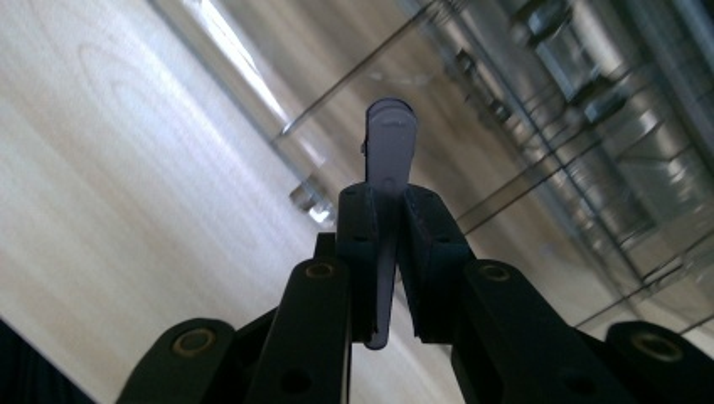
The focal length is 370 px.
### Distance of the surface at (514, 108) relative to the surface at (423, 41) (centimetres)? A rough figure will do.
Roughly 5 centimetres in a straight line.

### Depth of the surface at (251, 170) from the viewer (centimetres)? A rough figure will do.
The depth is 18 centimetres.

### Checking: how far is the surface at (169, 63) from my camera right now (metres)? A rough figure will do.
About 0.17 metres from the camera.

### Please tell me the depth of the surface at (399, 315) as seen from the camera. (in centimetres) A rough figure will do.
20 centimetres.

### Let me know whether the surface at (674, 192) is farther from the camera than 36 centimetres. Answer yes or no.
no

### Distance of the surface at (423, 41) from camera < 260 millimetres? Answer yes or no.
yes

